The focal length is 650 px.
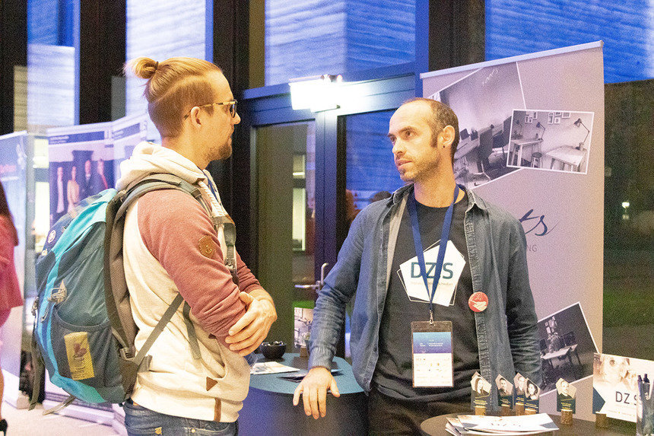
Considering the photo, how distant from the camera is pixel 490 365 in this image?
2016mm

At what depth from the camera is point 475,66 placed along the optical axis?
3.47 metres

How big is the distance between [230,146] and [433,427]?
88 cm

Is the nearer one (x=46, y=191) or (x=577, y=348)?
(x=577, y=348)

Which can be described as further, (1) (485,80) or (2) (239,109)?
(2) (239,109)

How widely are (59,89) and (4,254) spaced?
2.81 metres

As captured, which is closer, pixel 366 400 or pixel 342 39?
pixel 366 400

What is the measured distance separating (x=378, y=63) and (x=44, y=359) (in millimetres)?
3560

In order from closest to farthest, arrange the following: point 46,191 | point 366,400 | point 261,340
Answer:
point 261,340
point 366,400
point 46,191

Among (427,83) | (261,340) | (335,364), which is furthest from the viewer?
(427,83)

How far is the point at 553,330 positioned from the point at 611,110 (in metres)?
1.29

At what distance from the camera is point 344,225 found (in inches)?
184

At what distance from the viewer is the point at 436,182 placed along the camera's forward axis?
2195 millimetres

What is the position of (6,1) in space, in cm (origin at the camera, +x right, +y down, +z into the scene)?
(-275, -185, 555)

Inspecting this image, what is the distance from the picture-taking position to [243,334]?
1.35 m

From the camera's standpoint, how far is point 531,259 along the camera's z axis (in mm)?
3289

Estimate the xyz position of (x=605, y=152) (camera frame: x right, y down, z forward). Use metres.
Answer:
(1.56, -0.37, 3.63)

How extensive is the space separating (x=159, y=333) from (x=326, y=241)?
133 inches

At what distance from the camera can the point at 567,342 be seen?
10.5 feet

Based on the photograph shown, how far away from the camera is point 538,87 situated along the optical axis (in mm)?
3262

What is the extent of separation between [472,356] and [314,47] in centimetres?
345

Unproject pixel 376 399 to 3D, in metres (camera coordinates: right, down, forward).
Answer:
(0.16, 0.58, 2.09)

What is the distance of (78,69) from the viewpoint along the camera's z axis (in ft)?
19.4
